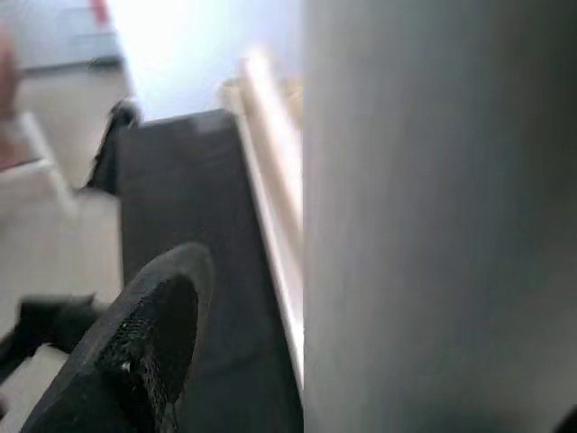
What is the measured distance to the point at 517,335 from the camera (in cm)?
5.1

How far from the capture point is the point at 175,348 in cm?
7.2

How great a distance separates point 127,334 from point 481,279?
0.192ft

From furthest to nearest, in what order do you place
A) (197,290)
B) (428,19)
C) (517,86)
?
(197,290), (428,19), (517,86)

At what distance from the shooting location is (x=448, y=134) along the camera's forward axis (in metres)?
0.062

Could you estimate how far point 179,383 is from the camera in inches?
2.80

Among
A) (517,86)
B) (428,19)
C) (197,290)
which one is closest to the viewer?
(517,86)

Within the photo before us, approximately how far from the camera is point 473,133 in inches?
2.32

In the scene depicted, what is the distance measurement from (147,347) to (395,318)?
0.144 feet

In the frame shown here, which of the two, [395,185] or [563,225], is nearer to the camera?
[563,225]

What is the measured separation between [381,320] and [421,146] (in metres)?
0.032

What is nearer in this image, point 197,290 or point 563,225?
point 563,225

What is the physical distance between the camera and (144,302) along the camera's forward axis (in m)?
0.070

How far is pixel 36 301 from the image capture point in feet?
0.723

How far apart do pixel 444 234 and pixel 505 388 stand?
28 mm

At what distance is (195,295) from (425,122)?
0.059 meters

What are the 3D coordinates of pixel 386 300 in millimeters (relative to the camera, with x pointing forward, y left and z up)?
(63, -17, -15)

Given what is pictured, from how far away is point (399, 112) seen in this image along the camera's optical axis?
6.9 cm

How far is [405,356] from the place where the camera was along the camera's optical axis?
0.210 ft

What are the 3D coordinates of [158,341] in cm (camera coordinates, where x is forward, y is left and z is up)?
(6.7, 2.4, -2.4)

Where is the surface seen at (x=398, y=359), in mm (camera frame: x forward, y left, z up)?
(65, -20, -27)

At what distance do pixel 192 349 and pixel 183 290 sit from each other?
0.013m
